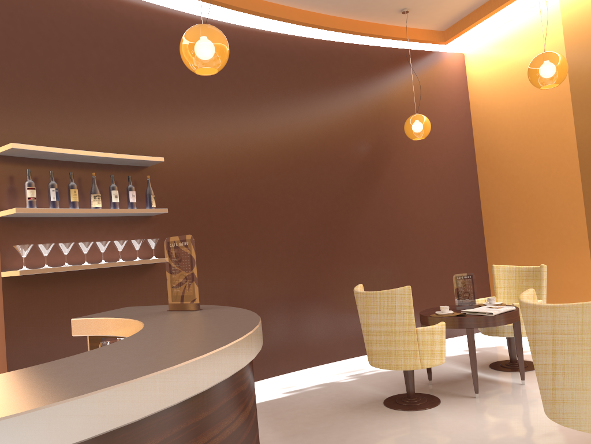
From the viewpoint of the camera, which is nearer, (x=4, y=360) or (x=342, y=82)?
(x=4, y=360)

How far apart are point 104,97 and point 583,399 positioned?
405cm

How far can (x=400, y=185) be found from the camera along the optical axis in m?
6.33

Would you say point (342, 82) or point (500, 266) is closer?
point (500, 266)

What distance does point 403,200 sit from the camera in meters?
6.32

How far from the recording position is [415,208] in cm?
638

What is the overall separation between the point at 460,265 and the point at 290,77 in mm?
3194

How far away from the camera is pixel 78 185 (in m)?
4.11

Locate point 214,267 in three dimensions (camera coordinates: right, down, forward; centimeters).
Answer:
(-78, 45, 497)

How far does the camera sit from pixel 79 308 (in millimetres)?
4012

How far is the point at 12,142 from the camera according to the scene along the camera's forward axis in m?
3.74

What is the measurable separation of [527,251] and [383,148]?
2112 millimetres

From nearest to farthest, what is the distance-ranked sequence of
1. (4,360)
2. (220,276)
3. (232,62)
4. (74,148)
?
(4,360) < (74,148) < (220,276) < (232,62)

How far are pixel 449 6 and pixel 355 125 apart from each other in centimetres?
172

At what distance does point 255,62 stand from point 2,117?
2655 mm

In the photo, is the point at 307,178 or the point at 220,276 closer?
the point at 220,276

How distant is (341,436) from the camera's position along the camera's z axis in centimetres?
372

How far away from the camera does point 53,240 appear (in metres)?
3.91

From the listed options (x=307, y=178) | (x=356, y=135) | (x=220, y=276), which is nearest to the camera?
(x=220, y=276)

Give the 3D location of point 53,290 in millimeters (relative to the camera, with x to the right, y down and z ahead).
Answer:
(-1828, 516, 3863)

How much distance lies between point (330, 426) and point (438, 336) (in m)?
1.12

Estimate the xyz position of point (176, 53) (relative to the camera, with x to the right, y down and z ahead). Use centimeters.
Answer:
(-115, -162, 493)

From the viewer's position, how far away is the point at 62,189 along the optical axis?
4004 millimetres
